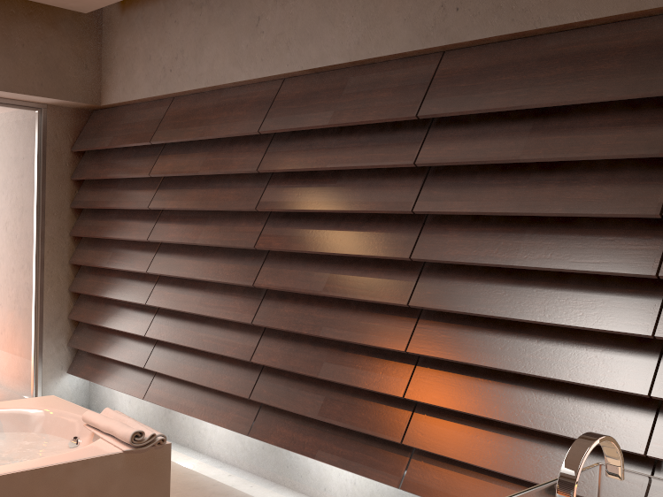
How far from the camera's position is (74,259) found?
5216 millimetres

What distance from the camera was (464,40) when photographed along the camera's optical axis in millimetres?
3107

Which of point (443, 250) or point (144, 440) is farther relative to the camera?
point (443, 250)

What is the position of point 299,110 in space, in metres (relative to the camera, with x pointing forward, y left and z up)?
(3.73, 0.15, 0.65)

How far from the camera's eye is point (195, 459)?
4.35 metres

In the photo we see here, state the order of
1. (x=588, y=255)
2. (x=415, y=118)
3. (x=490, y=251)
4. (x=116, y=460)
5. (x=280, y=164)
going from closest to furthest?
(x=116, y=460), (x=588, y=255), (x=490, y=251), (x=415, y=118), (x=280, y=164)

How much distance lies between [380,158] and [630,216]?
1.10 meters

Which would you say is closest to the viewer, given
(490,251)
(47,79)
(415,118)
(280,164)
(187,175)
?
(490,251)

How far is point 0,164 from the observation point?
494 cm

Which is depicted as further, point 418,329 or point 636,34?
point 418,329

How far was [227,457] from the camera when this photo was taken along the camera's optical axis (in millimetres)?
4300

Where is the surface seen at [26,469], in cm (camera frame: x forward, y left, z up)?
(229, 91, -66)

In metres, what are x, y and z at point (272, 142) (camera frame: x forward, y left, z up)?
(3.91, 0.30, 0.52)

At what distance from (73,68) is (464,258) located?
10.3 feet

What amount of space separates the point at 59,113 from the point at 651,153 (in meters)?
3.91

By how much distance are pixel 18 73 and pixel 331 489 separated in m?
3.08

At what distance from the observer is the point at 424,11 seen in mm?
3247

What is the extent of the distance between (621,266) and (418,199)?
884 millimetres

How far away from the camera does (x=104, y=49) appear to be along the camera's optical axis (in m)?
5.07

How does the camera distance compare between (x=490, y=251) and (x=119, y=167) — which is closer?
(x=490, y=251)

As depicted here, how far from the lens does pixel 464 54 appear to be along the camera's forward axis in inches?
125

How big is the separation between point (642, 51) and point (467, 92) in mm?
649

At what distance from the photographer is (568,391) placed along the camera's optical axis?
109 inches
